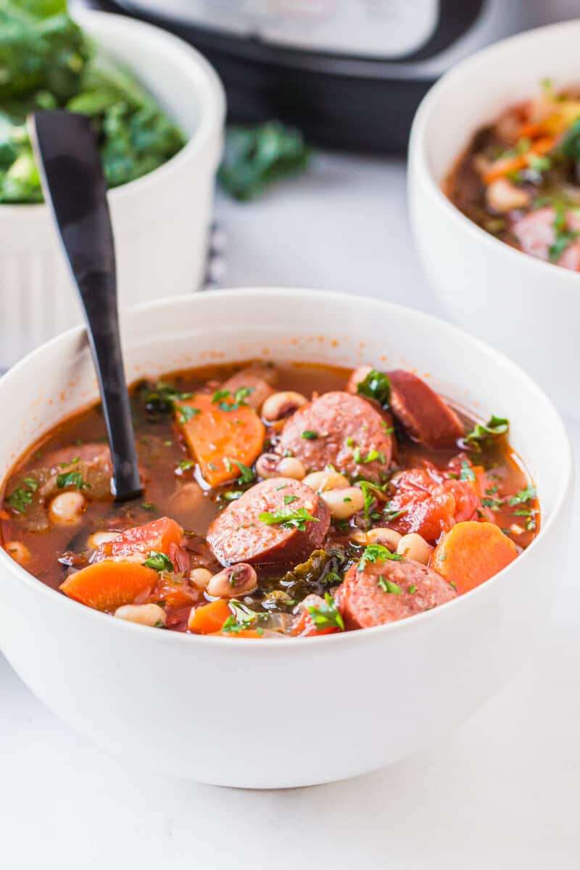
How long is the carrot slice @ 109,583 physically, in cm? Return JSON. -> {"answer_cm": 2.5}
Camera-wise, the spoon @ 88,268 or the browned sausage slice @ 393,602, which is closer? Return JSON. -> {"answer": "browned sausage slice"}
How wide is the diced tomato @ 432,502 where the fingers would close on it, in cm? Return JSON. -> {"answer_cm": 2.2}
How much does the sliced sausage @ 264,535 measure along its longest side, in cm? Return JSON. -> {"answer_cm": 3.4}
